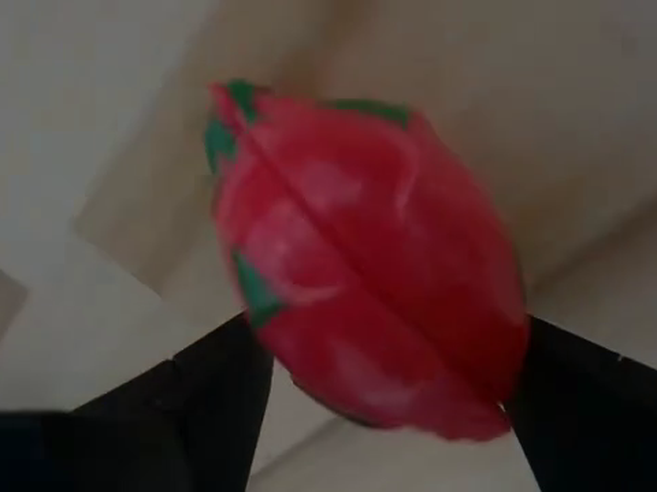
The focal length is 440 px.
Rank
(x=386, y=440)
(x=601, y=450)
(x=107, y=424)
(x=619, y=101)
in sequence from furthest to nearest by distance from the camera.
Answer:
1. (x=386, y=440)
2. (x=619, y=101)
3. (x=601, y=450)
4. (x=107, y=424)

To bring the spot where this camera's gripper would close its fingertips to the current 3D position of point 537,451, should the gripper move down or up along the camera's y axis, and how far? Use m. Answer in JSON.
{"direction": "down", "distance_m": 0.019}

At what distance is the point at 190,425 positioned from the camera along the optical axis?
0.061 meters

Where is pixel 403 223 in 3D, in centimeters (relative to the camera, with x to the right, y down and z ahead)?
(1.2, -0.3, 6.8)

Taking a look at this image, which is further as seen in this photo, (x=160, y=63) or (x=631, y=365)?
(x=160, y=63)

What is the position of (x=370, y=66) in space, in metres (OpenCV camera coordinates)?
(0.009, -0.038, 0.093)

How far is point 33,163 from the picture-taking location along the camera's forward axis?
114 millimetres

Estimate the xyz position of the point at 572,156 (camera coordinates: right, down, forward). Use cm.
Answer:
(5.3, -2.0, 9.5)

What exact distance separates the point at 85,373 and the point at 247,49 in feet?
0.379

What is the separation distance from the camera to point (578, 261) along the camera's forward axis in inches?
4.14

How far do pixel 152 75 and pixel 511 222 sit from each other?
0.089 metres

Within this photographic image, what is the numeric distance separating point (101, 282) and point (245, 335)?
0.212ft

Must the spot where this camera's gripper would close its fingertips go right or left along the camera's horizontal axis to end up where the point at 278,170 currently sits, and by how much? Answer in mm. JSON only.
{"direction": "left", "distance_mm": 21}

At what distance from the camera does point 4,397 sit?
0.156 meters

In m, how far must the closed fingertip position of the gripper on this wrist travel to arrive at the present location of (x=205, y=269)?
0.050

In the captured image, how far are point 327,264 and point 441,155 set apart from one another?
2.8cm

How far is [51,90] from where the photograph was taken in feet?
0.345

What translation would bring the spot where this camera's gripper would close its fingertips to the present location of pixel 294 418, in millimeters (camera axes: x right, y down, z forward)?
(-24, 35, 32)

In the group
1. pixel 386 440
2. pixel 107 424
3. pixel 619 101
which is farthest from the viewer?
pixel 386 440

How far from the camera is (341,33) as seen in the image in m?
0.091

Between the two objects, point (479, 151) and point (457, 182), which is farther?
point (479, 151)

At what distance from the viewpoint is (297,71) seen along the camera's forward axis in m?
0.096

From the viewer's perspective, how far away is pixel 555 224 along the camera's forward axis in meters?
0.102

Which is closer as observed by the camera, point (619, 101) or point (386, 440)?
point (619, 101)

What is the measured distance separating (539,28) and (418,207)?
0.160 ft

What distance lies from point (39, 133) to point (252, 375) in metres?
0.081

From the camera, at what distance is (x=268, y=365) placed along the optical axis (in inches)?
3.90
